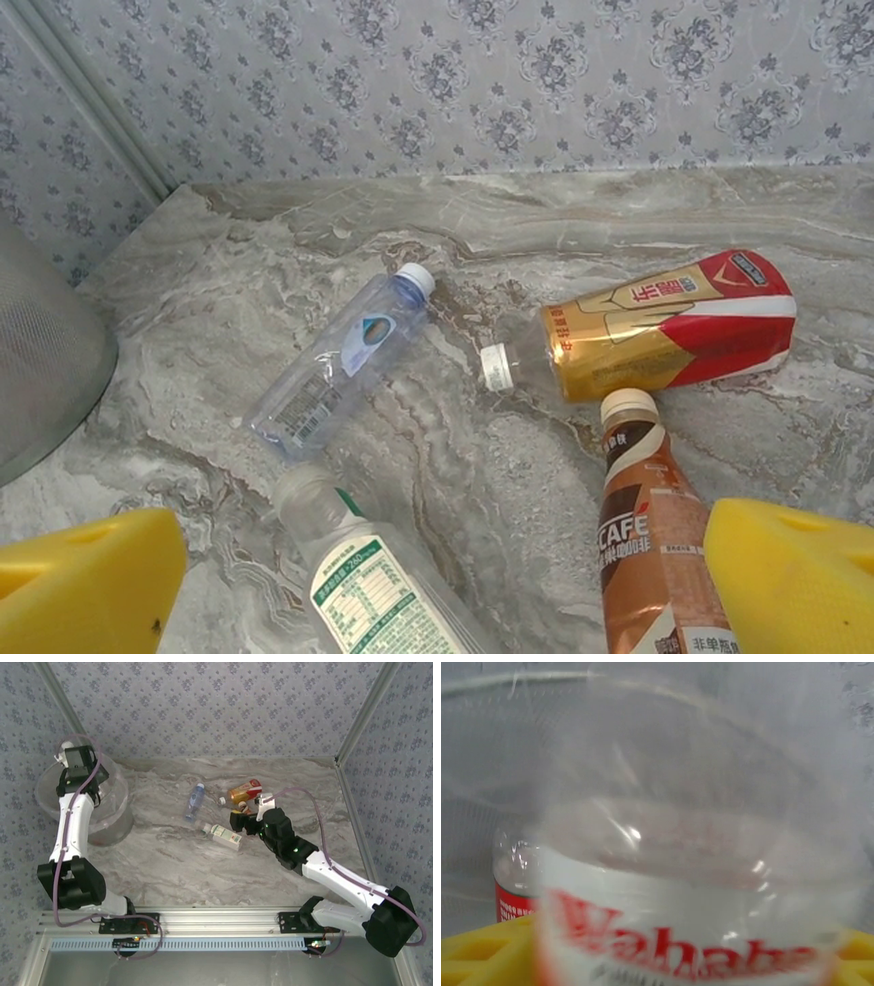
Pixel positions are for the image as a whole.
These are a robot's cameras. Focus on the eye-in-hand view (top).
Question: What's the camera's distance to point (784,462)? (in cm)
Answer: Around 29.7 centimeters

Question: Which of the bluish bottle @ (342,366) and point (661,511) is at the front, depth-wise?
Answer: Point (661,511)

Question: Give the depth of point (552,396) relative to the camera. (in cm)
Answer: Around 36.6 centimeters

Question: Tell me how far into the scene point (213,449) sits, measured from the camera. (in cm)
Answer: Around 41.5 centimeters

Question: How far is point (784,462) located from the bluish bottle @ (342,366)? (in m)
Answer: Around 0.277 meters

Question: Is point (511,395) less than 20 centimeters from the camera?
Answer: No

